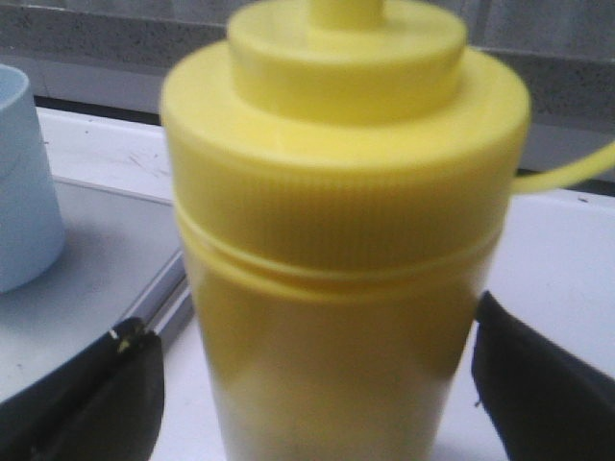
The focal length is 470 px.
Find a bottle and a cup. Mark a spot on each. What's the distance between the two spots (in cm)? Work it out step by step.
Bottle: pixel (347, 141), depth ≈ 6.8 cm
Cup: pixel (31, 220), depth ≈ 20.4 cm
Gap across the image ≈ 12.4 cm
Depth gap = 20.4 - 6.8 = 13.6 cm
Straight-line distance = √(gap across the image² + depth gap²) = √(12.4² + 13.6²) = 18.4 cm
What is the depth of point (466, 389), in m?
0.218
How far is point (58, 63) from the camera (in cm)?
43.8
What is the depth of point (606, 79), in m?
0.292
